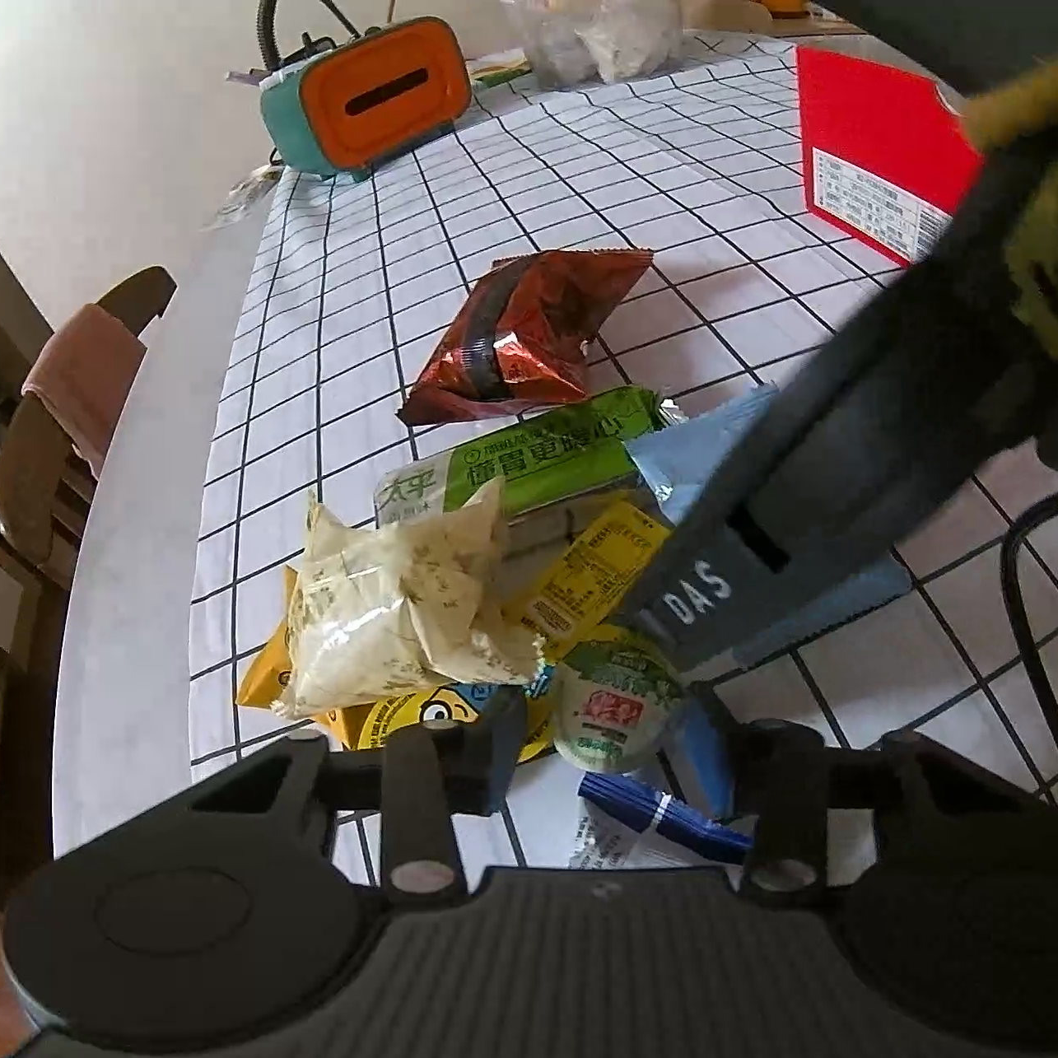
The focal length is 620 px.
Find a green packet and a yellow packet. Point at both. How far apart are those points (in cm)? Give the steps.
Green packet: pixel (567, 451), depth ~ 20.9 cm
Yellow packet: pixel (580, 589), depth ~ 18.7 cm
Difference in the image plane ~ 4.6 cm
Depth difference = 20.9 - 18.7 = 2.2 cm
Straight-line distance = sqrt(difference in the image plane**2 + depth difference**2) = sqrt(4.6**2 + 2.2**2) = 5.1 cm
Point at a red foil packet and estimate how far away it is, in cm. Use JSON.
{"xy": [512, 351], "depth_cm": 21.1}
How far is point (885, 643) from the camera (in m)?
0.17
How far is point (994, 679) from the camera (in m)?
0.15
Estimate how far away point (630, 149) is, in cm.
41.5
